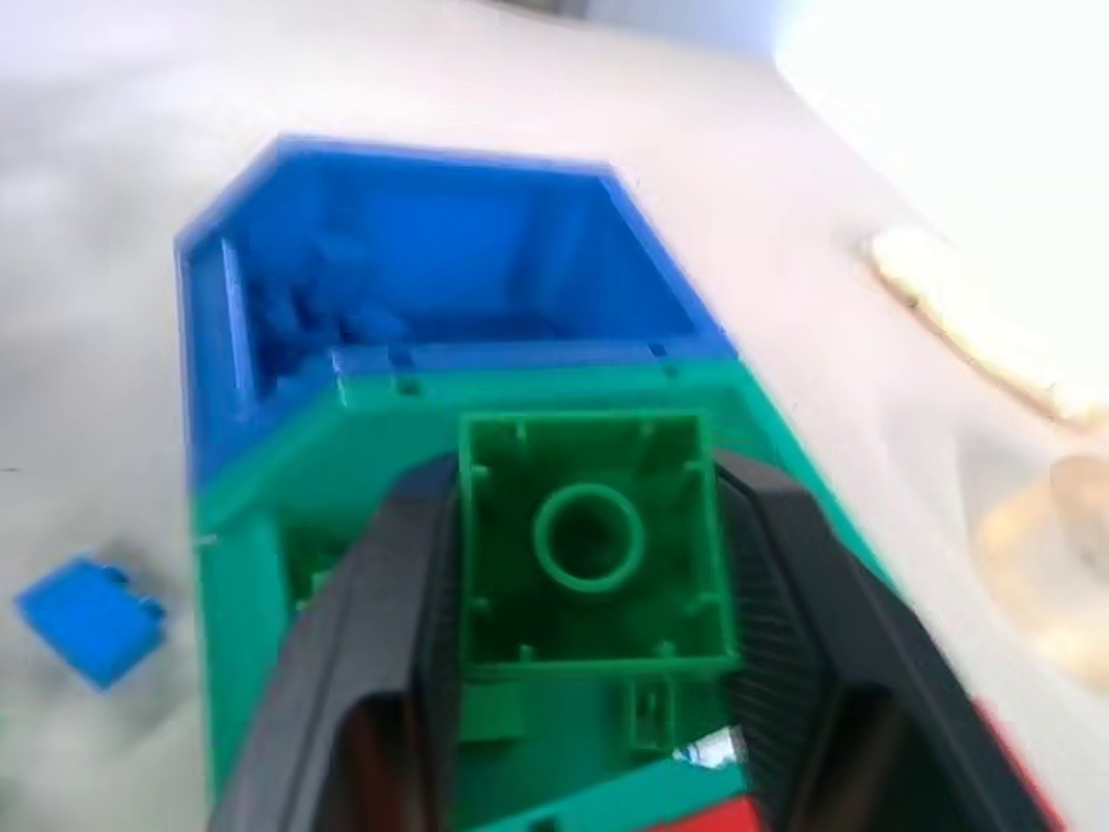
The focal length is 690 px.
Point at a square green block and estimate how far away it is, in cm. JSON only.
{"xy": [595, 571], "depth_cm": 8.7}
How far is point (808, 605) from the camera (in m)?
0.063
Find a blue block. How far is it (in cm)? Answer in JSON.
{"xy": [82, 611], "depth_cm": 18.6}
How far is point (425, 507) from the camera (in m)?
0.074
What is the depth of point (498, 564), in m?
0.084
